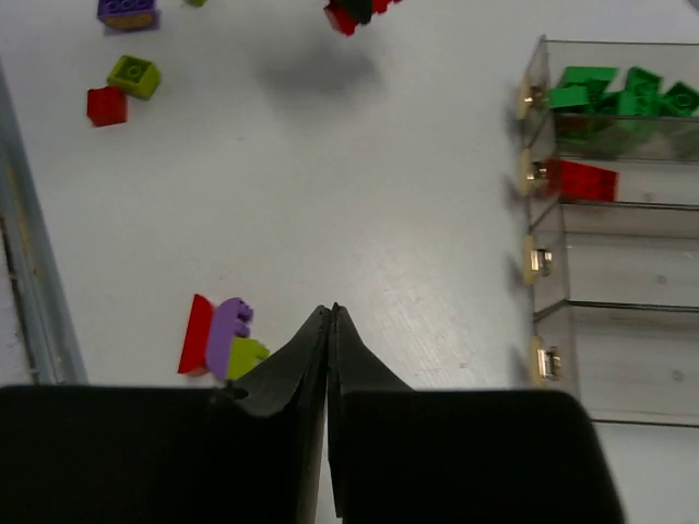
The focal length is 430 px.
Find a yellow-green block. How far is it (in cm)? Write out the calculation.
Location: (134, 75)
Endpoints: (116, 65), (155, 86)
Size in pixels = sqrt((155 - 116)**2 + (86 - 65)**2) = 44 px
Actual size ~ 4.3 cm
Distance = focal length * actual size / size in pixels = 430 * 4.3 / 44 = 42.0 cm
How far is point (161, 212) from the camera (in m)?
0.403
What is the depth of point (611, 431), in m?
0.327
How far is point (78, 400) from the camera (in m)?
0.033
